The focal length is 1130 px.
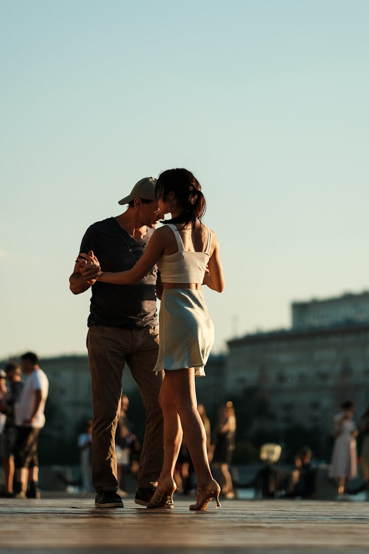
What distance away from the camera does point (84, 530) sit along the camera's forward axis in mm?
4188

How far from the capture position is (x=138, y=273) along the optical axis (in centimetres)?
683

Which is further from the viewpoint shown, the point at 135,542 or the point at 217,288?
the point at 217,288

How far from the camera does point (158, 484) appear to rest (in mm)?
6707

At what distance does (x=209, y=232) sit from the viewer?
6.89 metres

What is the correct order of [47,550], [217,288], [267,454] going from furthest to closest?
[267,454]
[217,288]
[47,550]

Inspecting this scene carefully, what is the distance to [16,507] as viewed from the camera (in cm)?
682

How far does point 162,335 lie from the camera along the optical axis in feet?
21.9

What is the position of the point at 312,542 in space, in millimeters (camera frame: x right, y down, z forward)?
(414, 860, 3654)

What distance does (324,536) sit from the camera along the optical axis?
4.05 metres

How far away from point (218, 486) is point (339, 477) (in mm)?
15758

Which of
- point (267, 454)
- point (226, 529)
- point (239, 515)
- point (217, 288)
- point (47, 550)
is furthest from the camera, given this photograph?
point (267, 454)

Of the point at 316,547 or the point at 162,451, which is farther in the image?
the point at 162,451

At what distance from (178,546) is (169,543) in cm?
16

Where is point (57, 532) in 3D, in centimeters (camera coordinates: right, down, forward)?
(-46, 92, 406)

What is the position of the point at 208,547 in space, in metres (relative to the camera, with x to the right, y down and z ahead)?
(0.07, 0.81, 3.37)

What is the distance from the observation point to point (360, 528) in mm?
4734

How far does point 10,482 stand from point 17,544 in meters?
11.1

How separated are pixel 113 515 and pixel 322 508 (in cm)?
309

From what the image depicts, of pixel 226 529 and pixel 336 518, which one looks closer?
pixel 226 529

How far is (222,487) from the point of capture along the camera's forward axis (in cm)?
1981

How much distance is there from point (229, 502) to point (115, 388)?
4.07 metres

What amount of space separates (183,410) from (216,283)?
3.04 ft
